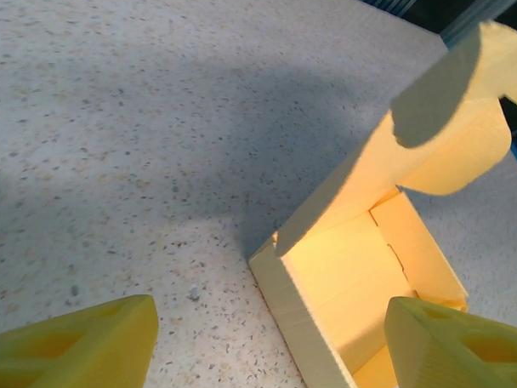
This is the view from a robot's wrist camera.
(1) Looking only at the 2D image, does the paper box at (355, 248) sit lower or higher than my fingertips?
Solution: higher
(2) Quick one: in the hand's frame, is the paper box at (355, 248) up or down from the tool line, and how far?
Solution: down 10 cm
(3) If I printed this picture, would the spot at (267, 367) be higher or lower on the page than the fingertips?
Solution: lower
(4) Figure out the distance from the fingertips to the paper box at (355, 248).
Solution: 21 cm
